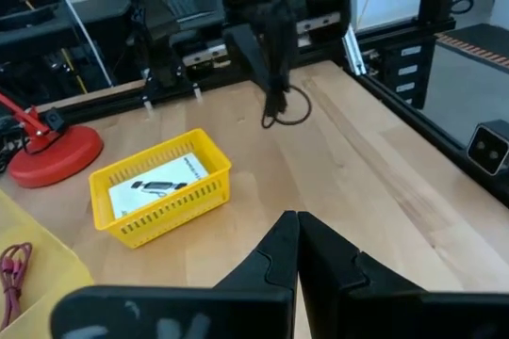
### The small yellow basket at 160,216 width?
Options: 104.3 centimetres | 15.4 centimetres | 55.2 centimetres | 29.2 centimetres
15.4 centimetres

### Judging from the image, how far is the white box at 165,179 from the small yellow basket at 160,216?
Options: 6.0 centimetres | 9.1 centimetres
6.0 centimetres

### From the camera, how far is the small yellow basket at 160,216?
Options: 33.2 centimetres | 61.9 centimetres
33.2 centimetres

